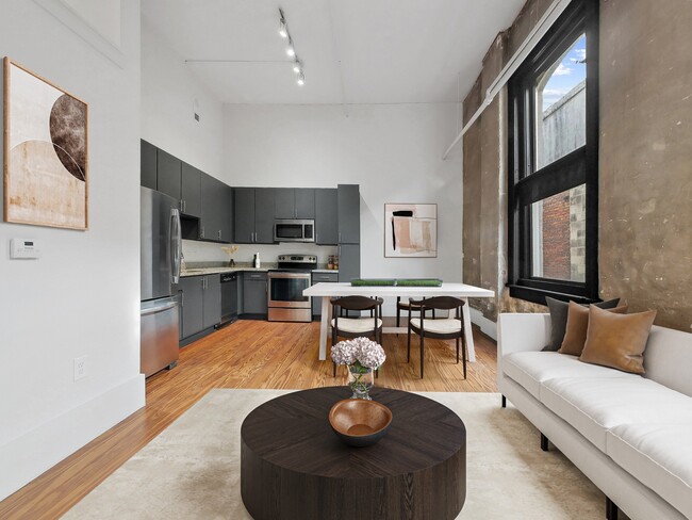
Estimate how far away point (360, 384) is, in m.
1.560
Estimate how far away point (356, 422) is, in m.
1.452
